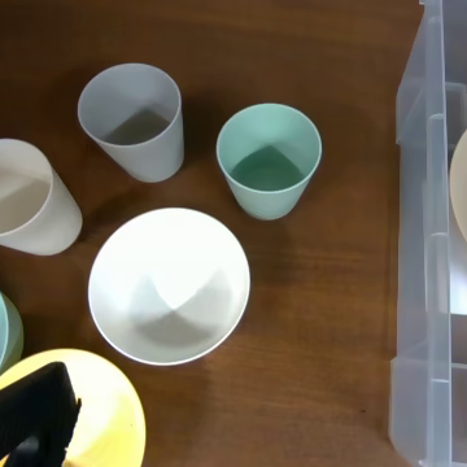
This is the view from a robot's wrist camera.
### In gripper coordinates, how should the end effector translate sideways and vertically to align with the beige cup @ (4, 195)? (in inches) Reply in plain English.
To center the beige cup @ (4, 195) on the tool axis, the gripper moves 9 inches left and 2 inches down.

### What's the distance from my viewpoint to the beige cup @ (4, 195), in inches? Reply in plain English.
Estimated at 13 inches.

